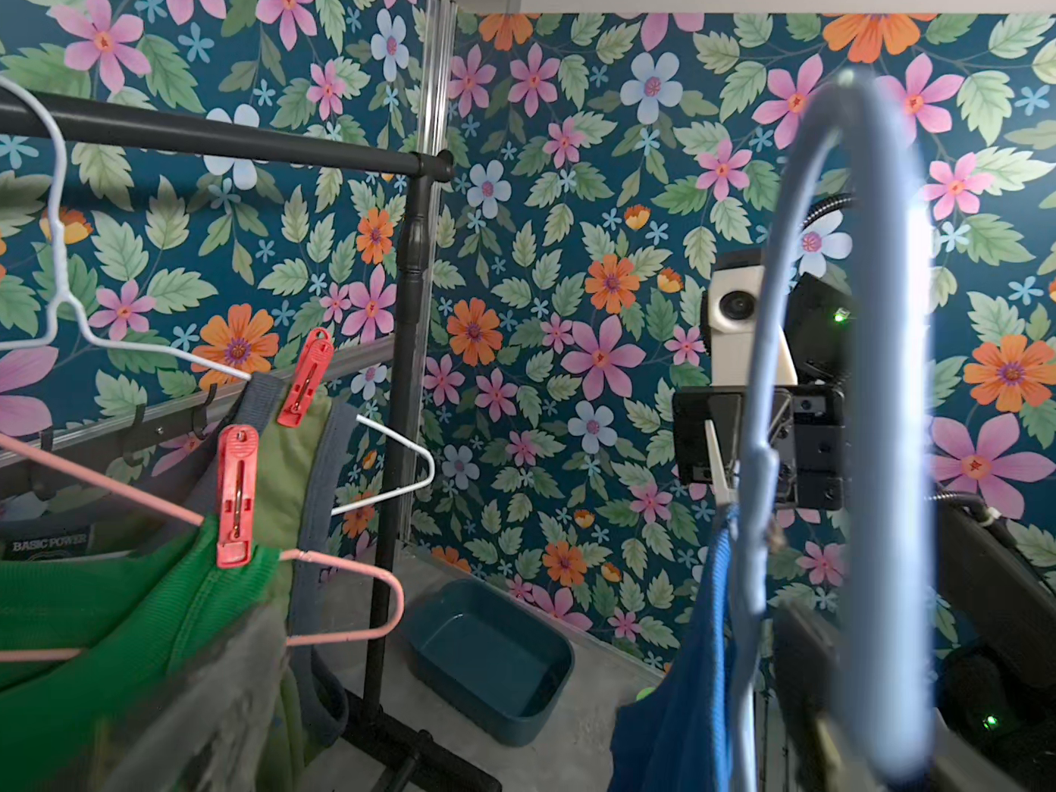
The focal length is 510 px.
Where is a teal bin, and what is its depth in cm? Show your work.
Location: (492, 657)
Opposite edges: (417, 603), (554, 705)
Size in pixels = √((554 - 417)² + (705 - 603)²) = 171 px
Physical size ≈ 25.8 cm
Distance = focal length · physical size / size in pixels = 510 · 25.8 / 171 = 76.9 cm
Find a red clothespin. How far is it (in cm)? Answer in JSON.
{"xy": [239, 436], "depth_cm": 23.0}
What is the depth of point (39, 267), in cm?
47.0
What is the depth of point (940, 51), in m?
0.58
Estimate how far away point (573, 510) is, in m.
0.94
